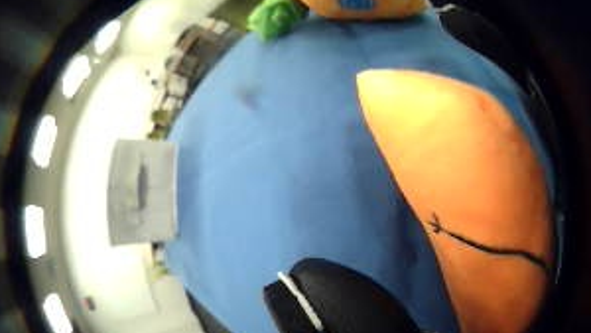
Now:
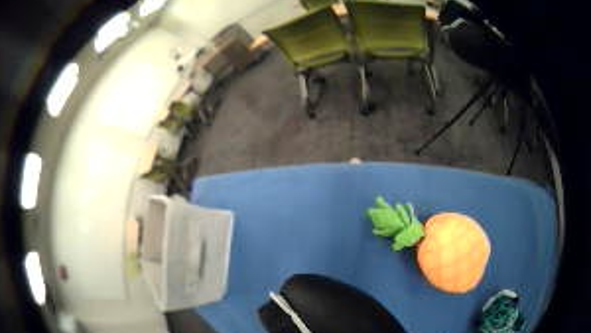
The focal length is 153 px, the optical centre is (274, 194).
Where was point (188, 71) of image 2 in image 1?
[161, 82]
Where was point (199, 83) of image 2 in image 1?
[175, 88]
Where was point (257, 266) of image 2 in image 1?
[188, 176]
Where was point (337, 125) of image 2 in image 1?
hidden
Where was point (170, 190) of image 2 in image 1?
hidden
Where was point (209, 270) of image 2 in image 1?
[154, 203]
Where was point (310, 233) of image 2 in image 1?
[221, 99]
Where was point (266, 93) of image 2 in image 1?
hidden
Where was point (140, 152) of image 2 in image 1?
hidden
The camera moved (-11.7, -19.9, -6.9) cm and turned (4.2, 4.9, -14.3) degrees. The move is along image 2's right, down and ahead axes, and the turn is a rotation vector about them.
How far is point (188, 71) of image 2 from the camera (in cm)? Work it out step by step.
Match in image 1: (161, 82)
Lens distortion: too large to triangulate
Depth by eye ~ 238.0 cm
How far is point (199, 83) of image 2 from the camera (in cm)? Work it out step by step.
Match in image 1: (175, 88)
Lens distortion: too large to triangulate
Depth by eye ~ 257.3 cm
